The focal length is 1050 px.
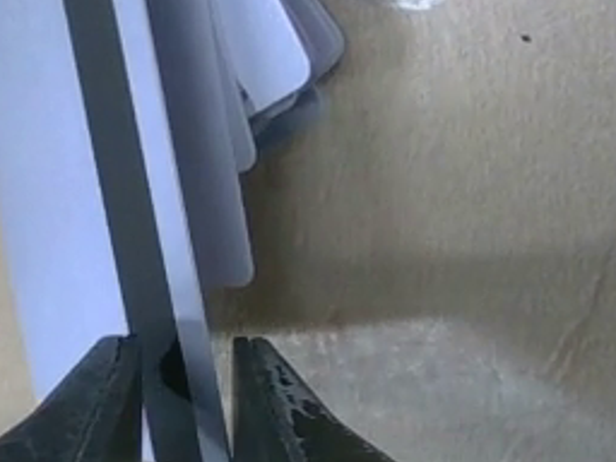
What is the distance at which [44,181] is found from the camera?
159 millimetres

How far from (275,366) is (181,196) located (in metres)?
0.03

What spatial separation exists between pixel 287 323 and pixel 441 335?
0.092ft

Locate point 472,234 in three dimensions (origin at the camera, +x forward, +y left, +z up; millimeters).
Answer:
(153, -23, 0)

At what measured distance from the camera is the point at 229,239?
147mm

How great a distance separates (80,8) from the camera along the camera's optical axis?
5.68 inches

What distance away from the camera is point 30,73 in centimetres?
15.6

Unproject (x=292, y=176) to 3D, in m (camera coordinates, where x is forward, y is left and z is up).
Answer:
(0.167, 0.003, 0.009)

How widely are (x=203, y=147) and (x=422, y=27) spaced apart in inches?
1.38

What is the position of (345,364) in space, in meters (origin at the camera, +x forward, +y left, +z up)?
(0.172, -0.005, -0.021)

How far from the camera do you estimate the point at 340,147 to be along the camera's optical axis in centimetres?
16.1

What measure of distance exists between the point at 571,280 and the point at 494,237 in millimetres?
12

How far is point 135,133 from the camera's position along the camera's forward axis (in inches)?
5.46

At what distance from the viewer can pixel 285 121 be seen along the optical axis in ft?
0.54

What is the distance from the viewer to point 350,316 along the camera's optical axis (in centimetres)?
16.9

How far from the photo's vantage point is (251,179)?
6.77 inches

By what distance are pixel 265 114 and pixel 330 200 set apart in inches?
0.81
